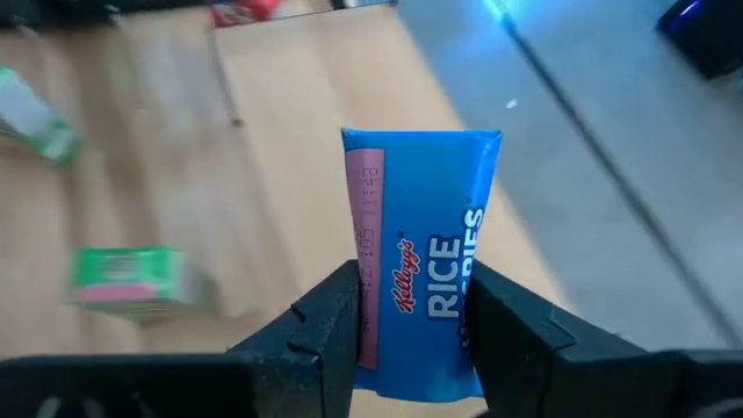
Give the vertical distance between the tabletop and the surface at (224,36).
0 millimeters
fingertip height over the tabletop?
182 millimeters
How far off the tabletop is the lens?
286 millimeters
